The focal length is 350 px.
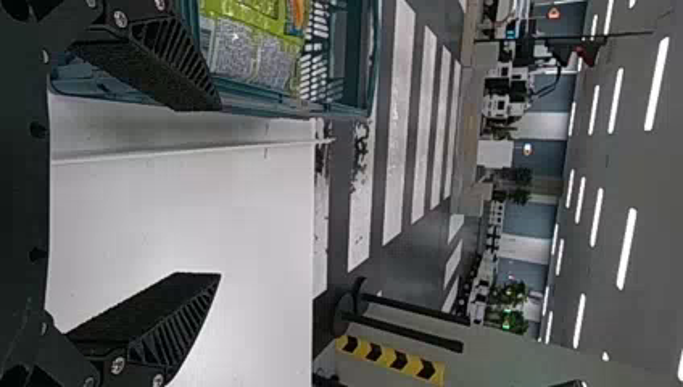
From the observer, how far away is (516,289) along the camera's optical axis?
10.006m

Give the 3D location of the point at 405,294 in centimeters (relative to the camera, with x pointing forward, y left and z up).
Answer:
(427.5, -77.6, -125.5)

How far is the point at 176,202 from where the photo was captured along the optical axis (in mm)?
399

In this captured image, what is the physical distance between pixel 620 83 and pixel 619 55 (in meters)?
0.795

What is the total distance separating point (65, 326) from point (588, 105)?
11970 millimetres

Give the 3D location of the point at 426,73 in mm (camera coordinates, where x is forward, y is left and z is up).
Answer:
(3974, -961, 1352)

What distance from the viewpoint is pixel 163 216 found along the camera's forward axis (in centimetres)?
38.7

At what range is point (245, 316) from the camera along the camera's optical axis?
527 millimetres

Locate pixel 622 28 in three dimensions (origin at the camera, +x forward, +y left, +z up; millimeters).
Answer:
(6900, -5596, 3264)

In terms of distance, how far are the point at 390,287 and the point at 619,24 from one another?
775.4 cm

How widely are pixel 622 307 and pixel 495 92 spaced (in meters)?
5.277

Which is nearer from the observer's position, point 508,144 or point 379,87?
point 379,87

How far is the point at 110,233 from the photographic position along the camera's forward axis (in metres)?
0.336

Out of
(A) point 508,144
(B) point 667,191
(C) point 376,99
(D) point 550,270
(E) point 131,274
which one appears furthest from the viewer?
(D) point 550,270

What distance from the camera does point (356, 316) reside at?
2.562 meters

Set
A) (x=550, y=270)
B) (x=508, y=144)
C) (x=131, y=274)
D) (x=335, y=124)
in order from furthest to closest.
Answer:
1. (x=550, y=270)
2. (x=508, y=144)
3. (x=335, y=124)
4. (x=131, y=274)

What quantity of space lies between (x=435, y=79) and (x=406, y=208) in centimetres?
174.5

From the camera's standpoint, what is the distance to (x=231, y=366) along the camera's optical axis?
1.676 feet

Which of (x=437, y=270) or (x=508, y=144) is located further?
(x=508, y=144)

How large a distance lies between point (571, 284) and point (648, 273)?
5.200 metres

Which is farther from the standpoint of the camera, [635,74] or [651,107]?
[635,74]

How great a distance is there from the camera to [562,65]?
17.818 ft

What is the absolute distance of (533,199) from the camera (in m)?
13.910
